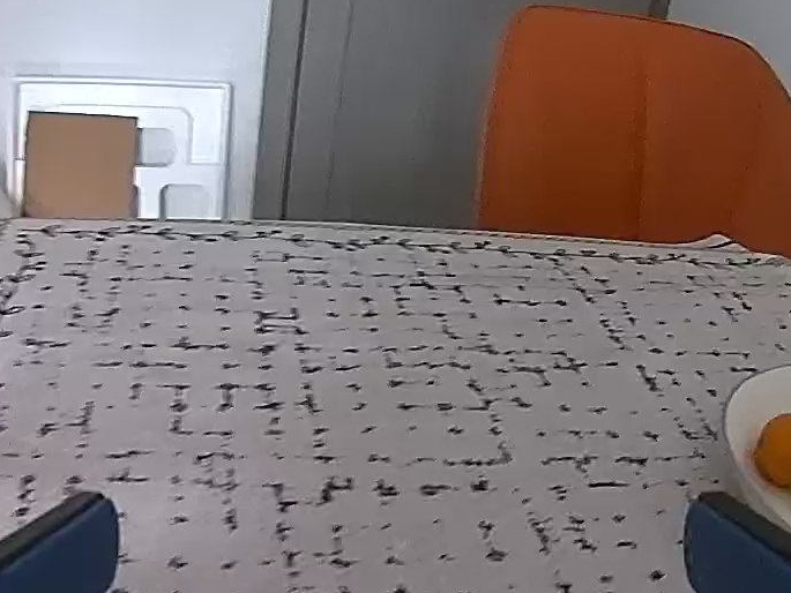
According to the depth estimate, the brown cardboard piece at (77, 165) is 1678 mm from the camera.
